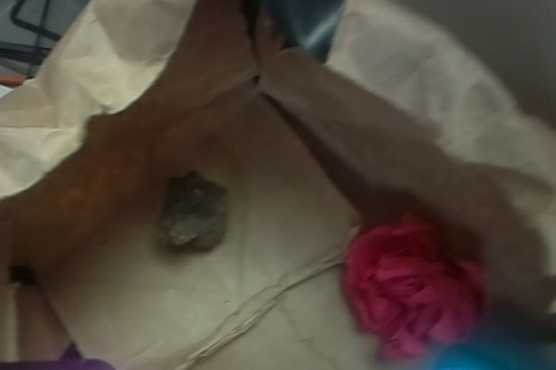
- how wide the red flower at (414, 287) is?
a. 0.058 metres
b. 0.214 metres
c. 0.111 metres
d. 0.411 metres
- a. 0.058 metres
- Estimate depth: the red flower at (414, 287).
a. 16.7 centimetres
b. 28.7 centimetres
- a. 16.7 centimetres
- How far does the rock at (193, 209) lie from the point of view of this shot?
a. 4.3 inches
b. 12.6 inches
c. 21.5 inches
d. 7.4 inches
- d. 7.4 inches
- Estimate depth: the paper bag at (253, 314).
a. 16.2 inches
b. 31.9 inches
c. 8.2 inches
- c. 8.2 inches
